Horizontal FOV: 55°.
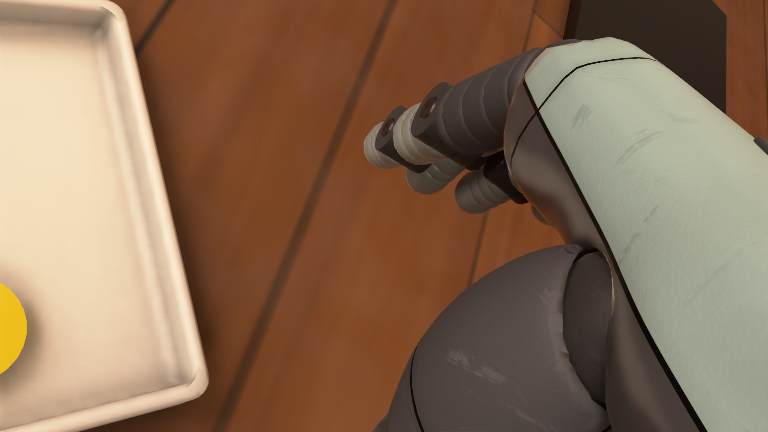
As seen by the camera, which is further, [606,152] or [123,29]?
[123,29]

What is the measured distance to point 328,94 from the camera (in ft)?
1.228

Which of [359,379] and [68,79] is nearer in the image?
[68,79]

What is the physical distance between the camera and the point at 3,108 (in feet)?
0.880

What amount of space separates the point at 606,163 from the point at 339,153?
0.268m

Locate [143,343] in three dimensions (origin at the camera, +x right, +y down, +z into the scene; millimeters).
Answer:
(-89, 47, 271)

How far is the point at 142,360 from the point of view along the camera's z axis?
26.9 cm

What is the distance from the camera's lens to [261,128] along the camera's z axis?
342mm

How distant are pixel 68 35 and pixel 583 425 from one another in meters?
0.266

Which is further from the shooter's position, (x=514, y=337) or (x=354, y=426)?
(x=354, y=426)

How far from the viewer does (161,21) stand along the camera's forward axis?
0.329m

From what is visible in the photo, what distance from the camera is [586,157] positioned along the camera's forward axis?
0.109 m

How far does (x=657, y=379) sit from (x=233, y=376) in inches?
9.33

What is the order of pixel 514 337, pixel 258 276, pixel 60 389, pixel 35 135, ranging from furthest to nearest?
pixel 258 276 > pixel 35 135 > pixel 60 389 > pixel 514 337

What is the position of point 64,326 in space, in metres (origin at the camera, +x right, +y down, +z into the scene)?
(-0.111, 0.039, 0.257)

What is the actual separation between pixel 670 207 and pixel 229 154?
25.9 centimetres

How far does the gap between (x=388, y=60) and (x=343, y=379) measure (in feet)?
0.595

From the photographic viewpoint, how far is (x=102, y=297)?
26.8 centimetres

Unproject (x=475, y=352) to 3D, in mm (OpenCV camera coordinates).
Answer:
(13, 19, 102)

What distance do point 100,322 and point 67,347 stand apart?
0.014 metres

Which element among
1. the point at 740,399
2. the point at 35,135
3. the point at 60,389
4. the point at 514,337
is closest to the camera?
the point at 740,399

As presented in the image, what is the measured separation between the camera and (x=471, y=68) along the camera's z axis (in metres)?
0.452

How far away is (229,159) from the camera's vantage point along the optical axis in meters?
0.326
